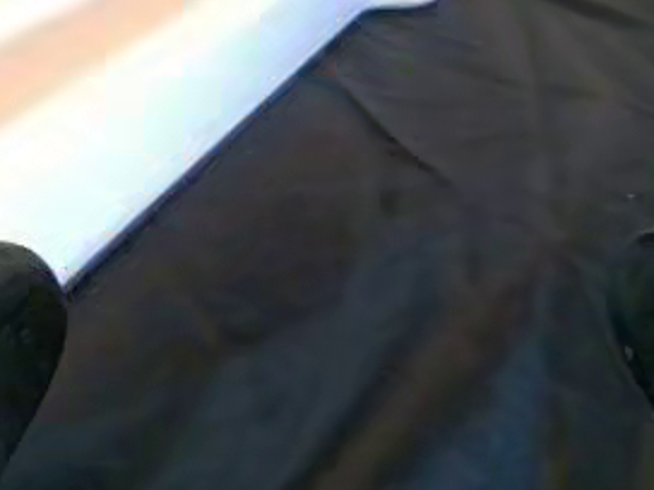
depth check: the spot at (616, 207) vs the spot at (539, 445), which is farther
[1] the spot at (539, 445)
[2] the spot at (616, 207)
[2] the spot at (616, 207)
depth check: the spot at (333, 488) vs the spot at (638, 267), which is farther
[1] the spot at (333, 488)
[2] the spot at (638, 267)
[1] the spot at (333, 488)
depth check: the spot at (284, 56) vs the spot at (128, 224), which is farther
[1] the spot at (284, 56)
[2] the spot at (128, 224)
[1] the spot at (284, 56)
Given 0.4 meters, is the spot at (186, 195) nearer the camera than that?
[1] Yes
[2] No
[1] Yes
